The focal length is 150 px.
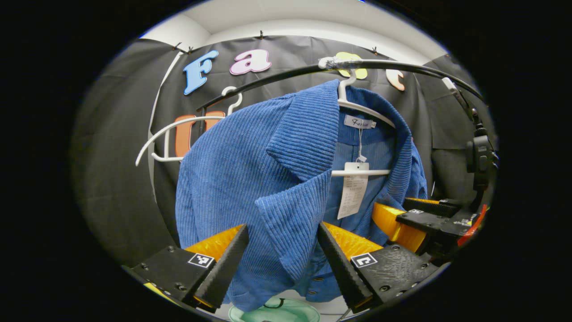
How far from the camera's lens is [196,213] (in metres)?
0.124

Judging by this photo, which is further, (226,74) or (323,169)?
(226,74)

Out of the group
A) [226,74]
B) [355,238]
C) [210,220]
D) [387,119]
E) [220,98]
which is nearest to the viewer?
[355,238]

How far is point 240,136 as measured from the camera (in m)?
0.132

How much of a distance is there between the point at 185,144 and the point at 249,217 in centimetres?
60.7

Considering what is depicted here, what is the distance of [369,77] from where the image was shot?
527 millimetres

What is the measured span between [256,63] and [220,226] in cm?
75.3

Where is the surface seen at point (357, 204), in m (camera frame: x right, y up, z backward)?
(0.104, -0.067, -0.177)

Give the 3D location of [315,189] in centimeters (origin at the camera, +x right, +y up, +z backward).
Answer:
(2.6, -2.4, -11.4)

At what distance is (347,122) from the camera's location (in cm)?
16.3

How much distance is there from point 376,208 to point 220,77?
804 mm

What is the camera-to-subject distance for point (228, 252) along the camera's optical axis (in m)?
0.077

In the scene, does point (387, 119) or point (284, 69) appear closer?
point (387, 119)

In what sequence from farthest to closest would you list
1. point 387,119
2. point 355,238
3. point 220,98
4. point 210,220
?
point 220,98, point 387,119, point 210,220, point 355,238

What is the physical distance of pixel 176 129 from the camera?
0.529 meters

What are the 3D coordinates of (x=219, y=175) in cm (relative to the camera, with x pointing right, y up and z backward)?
(-6.4, -1.4, -13.0)

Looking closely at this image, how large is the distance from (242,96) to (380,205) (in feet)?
2.097

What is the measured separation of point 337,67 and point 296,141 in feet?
0.462

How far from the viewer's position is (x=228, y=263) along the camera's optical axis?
0.229 feet

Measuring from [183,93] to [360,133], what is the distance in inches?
32.27

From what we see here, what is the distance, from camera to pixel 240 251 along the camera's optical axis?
0.323 ft

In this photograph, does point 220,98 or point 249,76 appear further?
point 249,76

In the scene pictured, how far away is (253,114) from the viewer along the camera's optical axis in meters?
0.131
